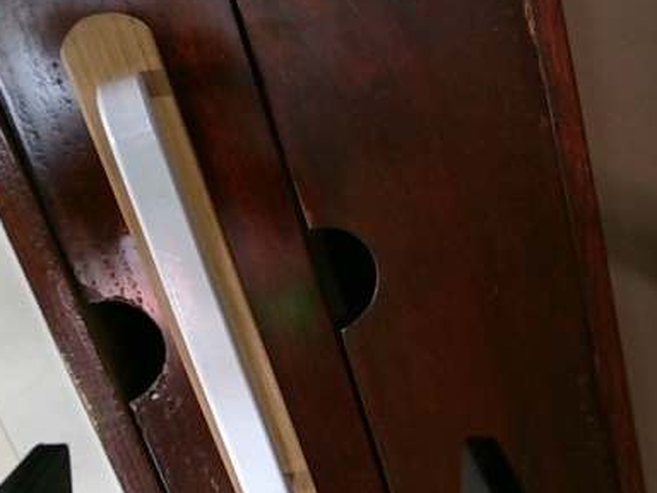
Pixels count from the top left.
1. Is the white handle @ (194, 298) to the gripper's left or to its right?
To reach the white handle @ (194, 298), the hand has to go left.
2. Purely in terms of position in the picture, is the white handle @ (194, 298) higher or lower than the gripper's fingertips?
In the picture, the white handle @ (194, 298) appears higher than the gripper's fingertips.
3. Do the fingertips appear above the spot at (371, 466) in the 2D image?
Yes.
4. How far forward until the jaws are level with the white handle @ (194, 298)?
Moving straight along its axis, the tool tip reaches the level of the white handle @ (194, 298) after 4.3 centimetres.
